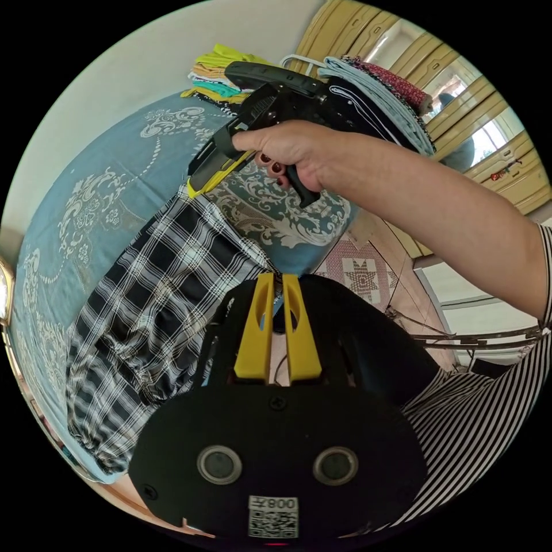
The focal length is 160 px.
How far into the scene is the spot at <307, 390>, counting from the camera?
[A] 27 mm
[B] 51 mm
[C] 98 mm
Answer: [B] 51 mm
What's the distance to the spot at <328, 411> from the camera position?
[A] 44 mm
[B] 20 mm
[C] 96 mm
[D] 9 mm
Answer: [A] 44 mm
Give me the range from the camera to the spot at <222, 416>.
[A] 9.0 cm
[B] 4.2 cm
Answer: [B] 4.2 cm
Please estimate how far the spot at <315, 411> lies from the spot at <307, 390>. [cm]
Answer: 0.9 cm
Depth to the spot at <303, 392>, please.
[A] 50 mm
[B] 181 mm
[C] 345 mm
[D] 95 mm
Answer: [A] 50 mm
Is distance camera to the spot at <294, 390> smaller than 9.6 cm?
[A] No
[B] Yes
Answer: [B] Yes
